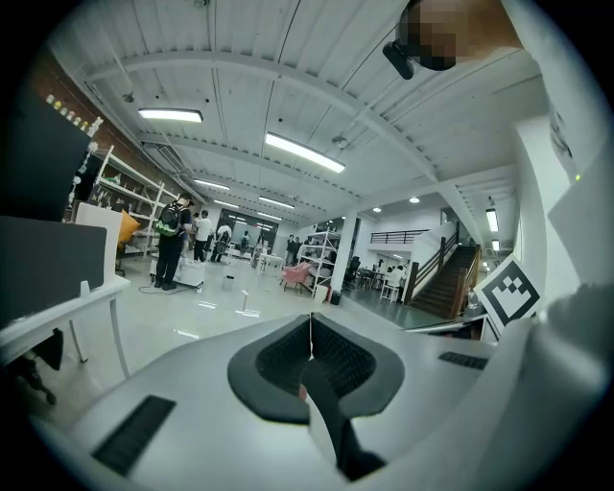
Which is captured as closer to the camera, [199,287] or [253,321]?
[253,321]

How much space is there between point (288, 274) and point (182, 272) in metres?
2.570

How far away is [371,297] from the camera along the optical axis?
13.003 feet

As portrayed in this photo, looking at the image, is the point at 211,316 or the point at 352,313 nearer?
the point at 211,316

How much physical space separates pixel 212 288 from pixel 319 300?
250.7 cm

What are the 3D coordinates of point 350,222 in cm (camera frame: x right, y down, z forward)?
(117.3, -59.9, 405.8)

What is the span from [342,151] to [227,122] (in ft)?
6.642

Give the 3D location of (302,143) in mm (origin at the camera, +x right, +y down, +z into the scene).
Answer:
(-124, -1709, 2167)

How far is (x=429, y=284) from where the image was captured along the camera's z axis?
12.816ft

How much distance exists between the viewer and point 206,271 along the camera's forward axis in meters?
3.367

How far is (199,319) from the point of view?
1.415 metres

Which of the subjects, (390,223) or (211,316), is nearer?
(211,316)

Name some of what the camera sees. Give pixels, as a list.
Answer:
- staircase (452, 278)

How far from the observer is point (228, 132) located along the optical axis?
6.817ft

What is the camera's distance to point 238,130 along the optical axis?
201.9 centimetres

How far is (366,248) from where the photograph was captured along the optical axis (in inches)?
241.56

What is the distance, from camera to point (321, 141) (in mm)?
2038

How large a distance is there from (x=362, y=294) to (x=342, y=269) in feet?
3.449
